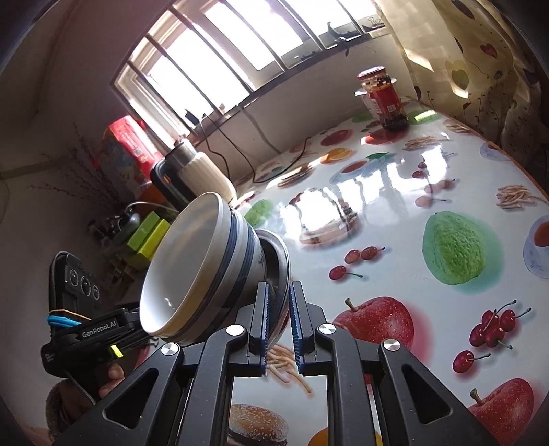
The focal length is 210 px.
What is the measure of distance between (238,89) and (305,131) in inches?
10.69

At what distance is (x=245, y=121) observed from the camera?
644 mm

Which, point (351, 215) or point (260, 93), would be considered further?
point (260, 93)

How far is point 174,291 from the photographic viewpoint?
0.153 metres

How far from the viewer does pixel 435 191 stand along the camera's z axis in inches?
8.00

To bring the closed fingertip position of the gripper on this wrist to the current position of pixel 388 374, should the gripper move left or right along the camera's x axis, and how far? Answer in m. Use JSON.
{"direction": "right", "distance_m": 0.036}

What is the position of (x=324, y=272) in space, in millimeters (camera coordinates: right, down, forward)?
(59, 47, 241)

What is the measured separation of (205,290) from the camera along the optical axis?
9.8 cm

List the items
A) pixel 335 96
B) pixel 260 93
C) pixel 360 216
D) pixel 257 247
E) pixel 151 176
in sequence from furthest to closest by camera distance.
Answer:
pixel 260 93
pixel 335 96
pixel 151 176
pixel 360 216
pixel 257 247

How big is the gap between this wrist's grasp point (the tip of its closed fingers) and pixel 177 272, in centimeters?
9.0

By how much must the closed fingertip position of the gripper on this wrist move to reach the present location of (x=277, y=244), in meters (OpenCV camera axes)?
(0.001, -0.028, 0.021)

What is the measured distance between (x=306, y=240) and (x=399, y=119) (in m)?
0.317

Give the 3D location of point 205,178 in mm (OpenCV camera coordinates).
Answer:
(-185, -146, 530)

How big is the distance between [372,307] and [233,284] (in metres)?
0.138

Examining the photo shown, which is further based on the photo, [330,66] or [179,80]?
[179,80]

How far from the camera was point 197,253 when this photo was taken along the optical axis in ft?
0.543

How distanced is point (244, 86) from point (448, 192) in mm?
653

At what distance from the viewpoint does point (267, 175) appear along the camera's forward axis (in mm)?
594

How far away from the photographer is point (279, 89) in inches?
21.68

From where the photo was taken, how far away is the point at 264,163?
70.1 cm

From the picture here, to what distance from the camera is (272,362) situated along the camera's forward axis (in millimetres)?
194

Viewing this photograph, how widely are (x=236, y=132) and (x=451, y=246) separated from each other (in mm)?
708

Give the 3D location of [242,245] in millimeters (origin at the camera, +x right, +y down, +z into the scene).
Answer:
(-18, 7, 119)

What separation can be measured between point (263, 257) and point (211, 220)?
0.181ft

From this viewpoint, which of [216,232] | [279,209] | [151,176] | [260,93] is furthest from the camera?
[260,93]

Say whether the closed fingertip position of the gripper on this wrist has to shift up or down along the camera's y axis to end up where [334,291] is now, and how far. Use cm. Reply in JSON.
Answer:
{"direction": "down", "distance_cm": 2.7}

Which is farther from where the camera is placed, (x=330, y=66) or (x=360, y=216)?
(x=330, y=66)
